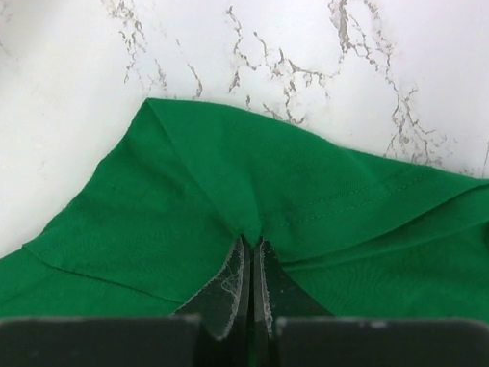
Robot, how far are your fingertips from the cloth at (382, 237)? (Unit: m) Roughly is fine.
0.05
